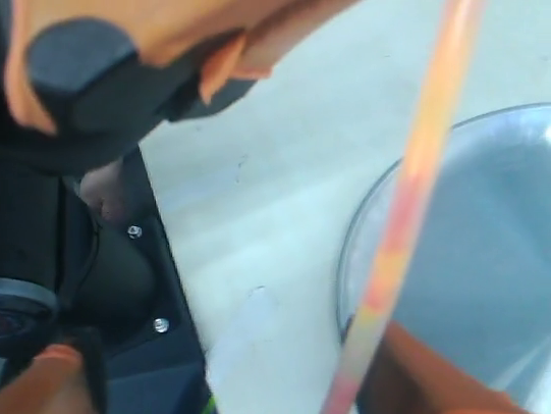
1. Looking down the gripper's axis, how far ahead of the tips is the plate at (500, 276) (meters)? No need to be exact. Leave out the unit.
0.17
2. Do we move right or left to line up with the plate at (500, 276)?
right
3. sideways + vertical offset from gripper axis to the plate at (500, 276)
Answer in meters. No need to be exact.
right by 0.16 and down by 0.06
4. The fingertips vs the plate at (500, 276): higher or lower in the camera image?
lower
